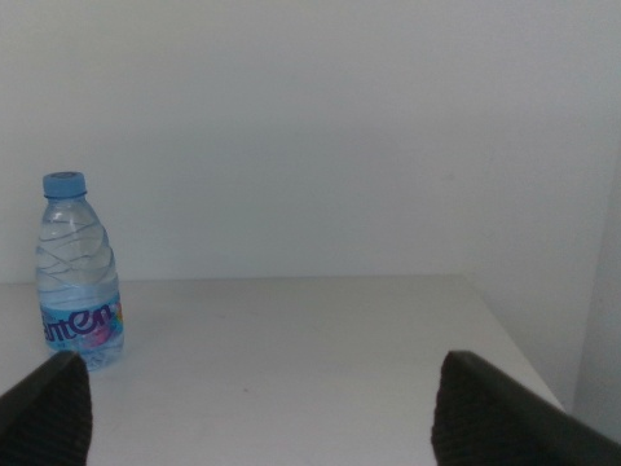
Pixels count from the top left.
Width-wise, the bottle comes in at 2.4 inches.
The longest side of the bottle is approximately 6.4 inches.
